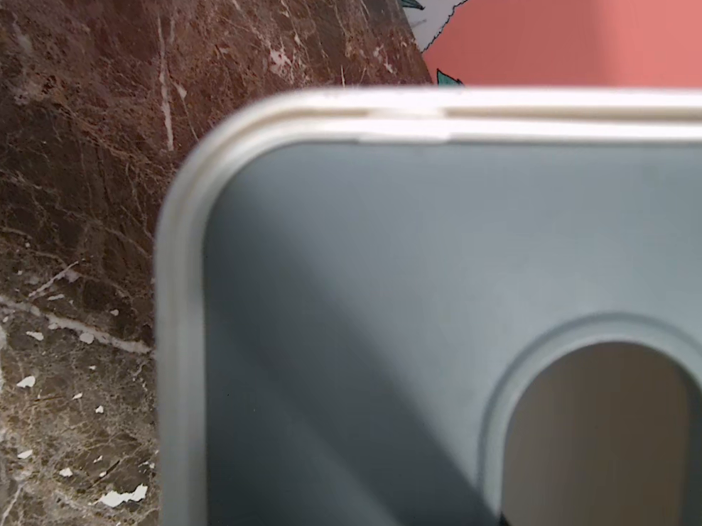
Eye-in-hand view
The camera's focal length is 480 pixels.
Checking the spot at pixel [175, 130] against the spot at pixel [597, 123], the one with less depth is the spot at pixel [597, 123].
The camera sees the spot at pixel [216, 69] at a depth of 35.1 centimeters.
The estimated depth of the spot at pixel [686, 303] from the camera is 7.4 centimeters.
The spot at pixel [216, 69] and the spot at pixel [597, 123] sit about 33.6 centimeters from each other.
